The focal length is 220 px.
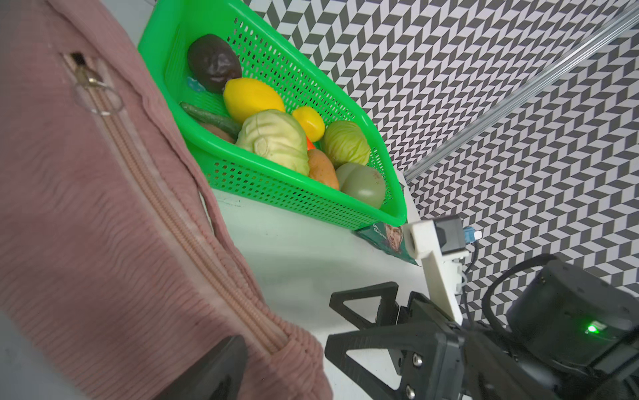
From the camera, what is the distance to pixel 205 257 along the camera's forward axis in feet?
0.401

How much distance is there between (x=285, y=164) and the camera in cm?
26.0

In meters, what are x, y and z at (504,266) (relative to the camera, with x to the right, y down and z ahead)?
(0.528, 0.170, 0.668)

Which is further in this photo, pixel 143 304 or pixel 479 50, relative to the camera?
pixel 479 50

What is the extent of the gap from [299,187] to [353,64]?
381 millimetres

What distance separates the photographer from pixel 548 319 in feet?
0.521

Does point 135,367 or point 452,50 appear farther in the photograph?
point 452,50

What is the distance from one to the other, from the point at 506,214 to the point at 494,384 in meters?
0.771

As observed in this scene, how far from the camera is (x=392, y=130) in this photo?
27.77 inches

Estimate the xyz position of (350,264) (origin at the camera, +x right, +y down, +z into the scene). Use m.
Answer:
(0.041, 0.097, 0.397)

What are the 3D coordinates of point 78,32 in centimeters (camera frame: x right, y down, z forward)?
(-13.1, -8.5, 11.7)

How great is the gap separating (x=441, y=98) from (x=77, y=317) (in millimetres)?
781

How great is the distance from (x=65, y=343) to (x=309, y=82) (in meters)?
0.405

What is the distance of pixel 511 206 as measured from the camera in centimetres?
66.6

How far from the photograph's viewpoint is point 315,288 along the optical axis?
1.038 feet

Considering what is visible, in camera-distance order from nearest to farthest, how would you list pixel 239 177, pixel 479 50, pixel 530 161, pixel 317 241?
pixel 239 177
pixel 317 241
pixel 479 50
pixel 530 161

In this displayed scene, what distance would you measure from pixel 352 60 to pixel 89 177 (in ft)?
1.672

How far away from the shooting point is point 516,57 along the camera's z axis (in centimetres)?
58.1

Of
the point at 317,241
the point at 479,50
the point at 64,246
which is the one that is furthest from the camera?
the point at 479,50

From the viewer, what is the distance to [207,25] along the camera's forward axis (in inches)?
11.67

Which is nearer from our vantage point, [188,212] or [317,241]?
[188,212]

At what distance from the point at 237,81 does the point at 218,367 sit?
0.301 metres

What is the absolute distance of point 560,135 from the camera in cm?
60.6
